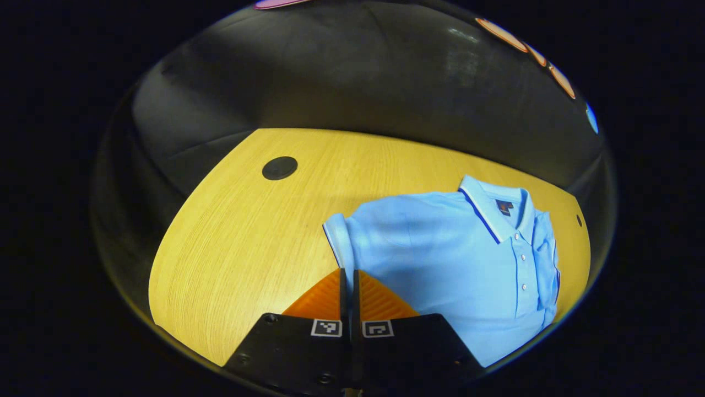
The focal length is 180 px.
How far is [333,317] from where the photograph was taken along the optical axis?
0.075 m

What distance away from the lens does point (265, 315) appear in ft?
0.209

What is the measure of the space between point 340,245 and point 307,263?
35mm

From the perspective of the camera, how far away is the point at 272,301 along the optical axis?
0.115 metres

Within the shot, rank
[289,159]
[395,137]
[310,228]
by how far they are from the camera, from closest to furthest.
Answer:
1. [310,228]
2. [289,159]
3. [395,137]

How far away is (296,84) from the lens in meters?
0.209

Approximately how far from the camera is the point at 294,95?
0.751ft

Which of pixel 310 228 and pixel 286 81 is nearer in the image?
pixel 310 228

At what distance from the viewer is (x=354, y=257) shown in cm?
14.9

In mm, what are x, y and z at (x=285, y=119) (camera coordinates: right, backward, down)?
(-123, -279, -173)

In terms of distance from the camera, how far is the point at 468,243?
16.1 centimetres

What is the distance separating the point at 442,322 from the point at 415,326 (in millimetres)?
15

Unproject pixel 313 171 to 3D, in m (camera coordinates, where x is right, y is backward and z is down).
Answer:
(-0.049, -0.218, -0.043)

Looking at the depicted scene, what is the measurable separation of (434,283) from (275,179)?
0.222m

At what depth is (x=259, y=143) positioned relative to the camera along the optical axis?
0.876 feet

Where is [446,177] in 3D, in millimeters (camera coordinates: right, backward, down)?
(139, -227, -39)

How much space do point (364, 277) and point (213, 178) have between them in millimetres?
257

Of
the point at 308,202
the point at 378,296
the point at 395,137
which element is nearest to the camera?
the point at 378,296

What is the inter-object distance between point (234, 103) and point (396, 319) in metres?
0.413

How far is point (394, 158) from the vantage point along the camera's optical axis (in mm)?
244

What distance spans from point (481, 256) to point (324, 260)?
0.561 feet

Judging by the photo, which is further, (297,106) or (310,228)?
(297,106)

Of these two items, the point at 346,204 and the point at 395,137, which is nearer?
the point at 346,204
